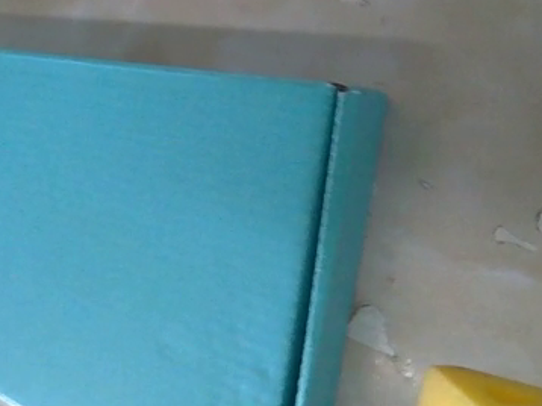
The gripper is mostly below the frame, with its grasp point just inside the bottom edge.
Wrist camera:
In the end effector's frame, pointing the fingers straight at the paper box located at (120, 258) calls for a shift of 0.9 in to the left and 1.3 in down.
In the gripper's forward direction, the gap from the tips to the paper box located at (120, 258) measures 3.4 in.
